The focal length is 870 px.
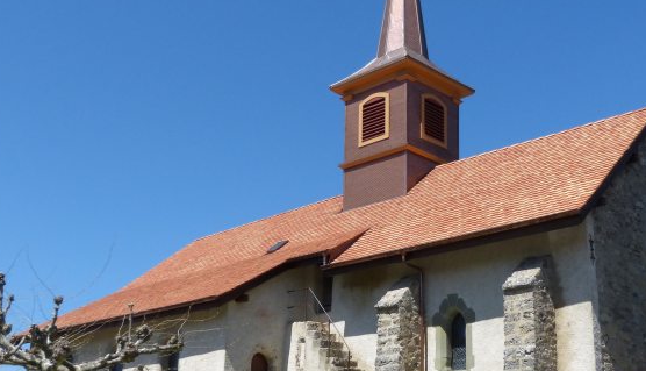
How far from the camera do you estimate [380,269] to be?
65.5ft

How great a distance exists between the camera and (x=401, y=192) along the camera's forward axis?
23537 mm

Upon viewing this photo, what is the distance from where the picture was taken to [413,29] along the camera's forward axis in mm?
26455

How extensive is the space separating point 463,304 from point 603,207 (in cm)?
344

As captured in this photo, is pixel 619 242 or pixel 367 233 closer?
pixel 619 242

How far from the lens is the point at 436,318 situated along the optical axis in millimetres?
18295

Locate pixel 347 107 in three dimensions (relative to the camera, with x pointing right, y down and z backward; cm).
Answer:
(75, -230, -2589)

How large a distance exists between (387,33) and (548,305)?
12.7 metres

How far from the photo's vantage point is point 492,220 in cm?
1734

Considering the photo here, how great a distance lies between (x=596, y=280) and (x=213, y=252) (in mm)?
15142

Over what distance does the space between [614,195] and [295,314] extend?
26.7 ft

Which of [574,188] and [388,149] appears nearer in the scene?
[574,188]

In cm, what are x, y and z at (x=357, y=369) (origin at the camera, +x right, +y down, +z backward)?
(77, 414, -1936)

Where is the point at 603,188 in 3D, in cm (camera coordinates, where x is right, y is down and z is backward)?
(546, 7, -1677)

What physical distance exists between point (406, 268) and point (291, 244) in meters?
5.38

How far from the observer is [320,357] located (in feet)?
64.4

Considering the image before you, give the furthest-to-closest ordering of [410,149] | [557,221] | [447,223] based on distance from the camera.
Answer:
[410,149] → [447,223] → [557,221]

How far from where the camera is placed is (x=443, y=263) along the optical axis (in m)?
18.6

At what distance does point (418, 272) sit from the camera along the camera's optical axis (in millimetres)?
18995

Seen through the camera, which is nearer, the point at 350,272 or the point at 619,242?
the point at 619,242

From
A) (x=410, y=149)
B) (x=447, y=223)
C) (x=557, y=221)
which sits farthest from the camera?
(x=410, y=149)

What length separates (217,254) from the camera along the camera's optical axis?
28.0 metres

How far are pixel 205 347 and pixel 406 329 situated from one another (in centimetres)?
510
